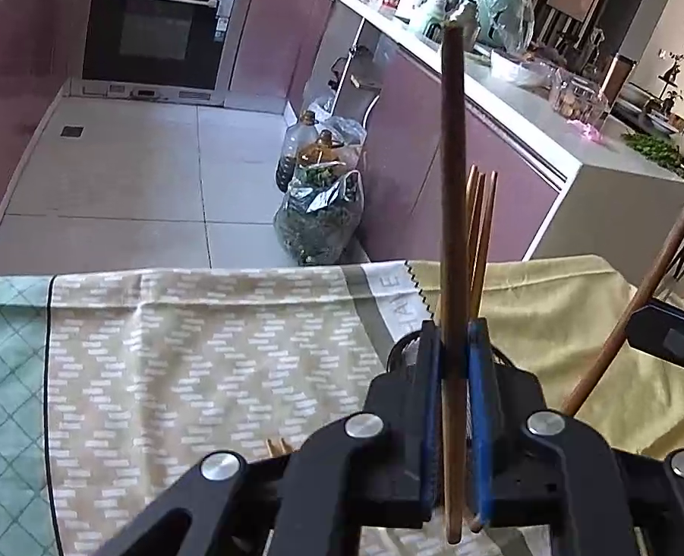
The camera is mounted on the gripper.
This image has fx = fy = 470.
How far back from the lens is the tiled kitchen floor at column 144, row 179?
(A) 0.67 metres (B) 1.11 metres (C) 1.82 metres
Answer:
C
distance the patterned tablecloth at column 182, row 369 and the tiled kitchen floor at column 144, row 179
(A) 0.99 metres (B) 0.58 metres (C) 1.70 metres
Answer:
C
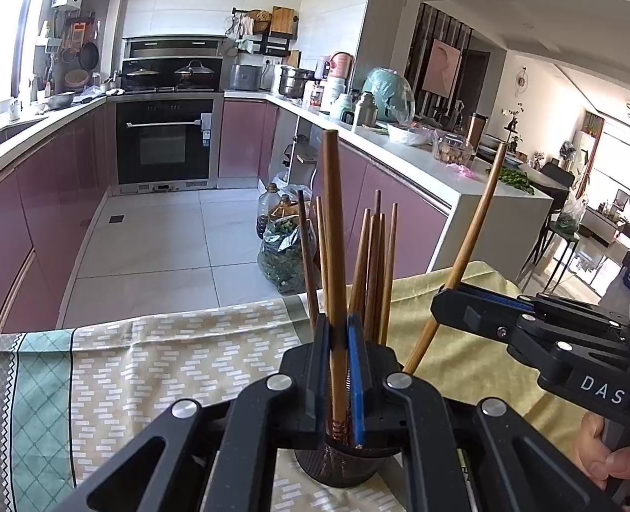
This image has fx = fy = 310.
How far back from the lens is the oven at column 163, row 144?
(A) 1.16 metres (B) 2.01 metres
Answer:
B
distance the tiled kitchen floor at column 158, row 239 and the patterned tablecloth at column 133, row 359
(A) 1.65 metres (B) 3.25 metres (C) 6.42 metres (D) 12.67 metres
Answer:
A
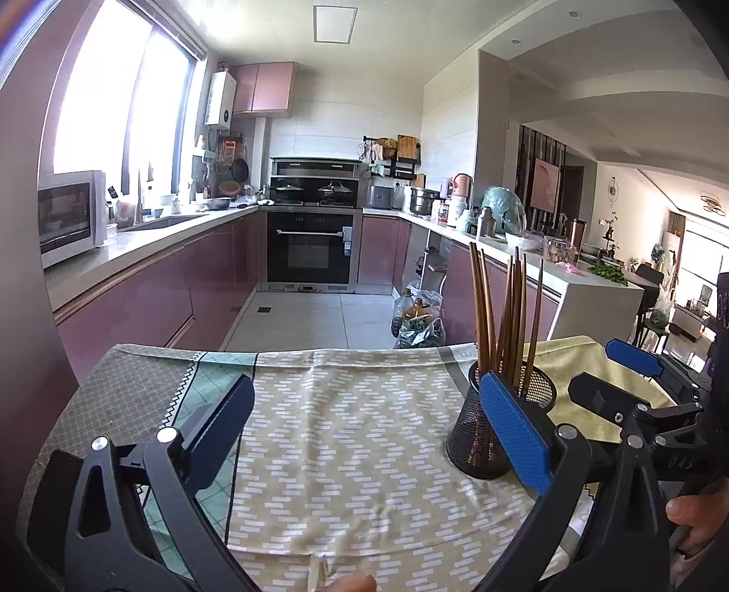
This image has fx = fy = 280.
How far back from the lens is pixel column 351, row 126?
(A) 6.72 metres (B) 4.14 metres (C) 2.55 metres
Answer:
C
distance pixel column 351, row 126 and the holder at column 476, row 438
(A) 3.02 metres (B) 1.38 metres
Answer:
A
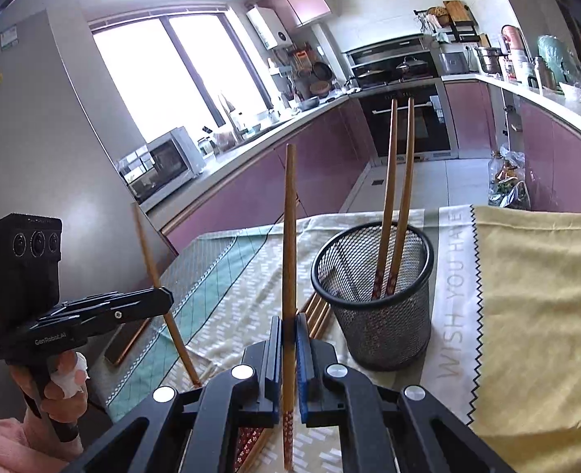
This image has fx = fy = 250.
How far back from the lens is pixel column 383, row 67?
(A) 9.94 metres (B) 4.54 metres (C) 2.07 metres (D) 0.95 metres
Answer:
C
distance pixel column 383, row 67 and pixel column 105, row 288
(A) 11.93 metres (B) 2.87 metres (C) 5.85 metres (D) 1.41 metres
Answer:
B
